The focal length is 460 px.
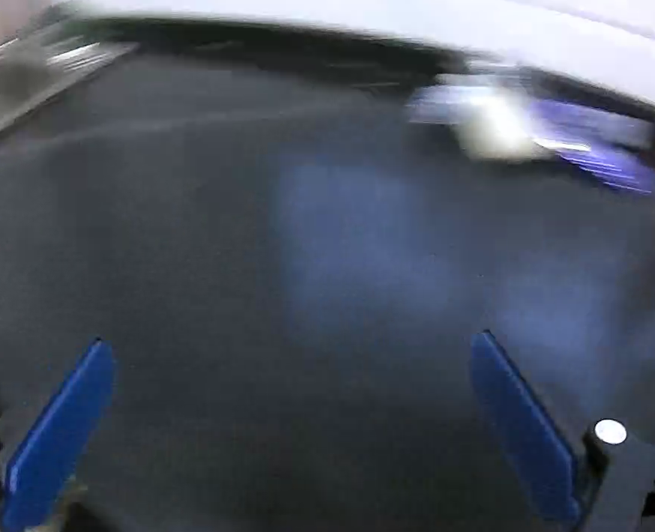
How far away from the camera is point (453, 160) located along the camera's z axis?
39.3 cm

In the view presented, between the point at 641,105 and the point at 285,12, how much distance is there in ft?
1.470

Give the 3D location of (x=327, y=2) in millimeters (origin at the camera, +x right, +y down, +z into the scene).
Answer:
(4, -317, 495)

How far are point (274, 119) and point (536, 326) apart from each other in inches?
12.62

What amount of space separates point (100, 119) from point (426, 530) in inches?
20.53

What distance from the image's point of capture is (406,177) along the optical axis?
1.240 ft

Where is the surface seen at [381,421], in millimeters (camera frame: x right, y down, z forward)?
(30, 85, 240)

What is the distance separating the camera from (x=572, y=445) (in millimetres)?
78

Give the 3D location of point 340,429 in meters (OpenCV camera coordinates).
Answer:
(0.008, 0.088, 0.237)

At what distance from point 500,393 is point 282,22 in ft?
1.857

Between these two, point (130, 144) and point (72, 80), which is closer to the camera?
point (130, 144)

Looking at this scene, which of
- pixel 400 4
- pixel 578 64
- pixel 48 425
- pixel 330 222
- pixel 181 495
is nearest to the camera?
pixel 48 425

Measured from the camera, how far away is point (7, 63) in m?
0.698

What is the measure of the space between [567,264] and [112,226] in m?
0.357

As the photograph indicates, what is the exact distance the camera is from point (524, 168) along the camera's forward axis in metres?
0.382

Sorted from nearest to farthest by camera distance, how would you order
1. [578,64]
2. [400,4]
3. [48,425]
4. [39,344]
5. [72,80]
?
[48,425], [39,344], [578,64], [400,4], [72,80]

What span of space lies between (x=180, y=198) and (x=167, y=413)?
19.5 cm

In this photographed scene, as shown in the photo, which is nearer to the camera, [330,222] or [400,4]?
[330,222]

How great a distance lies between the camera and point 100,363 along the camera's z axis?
0.345ft

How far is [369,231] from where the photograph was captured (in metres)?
0.338

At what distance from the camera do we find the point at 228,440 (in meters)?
0.233

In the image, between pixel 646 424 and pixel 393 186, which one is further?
pixel 393 186

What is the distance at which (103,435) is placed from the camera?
0.759ft
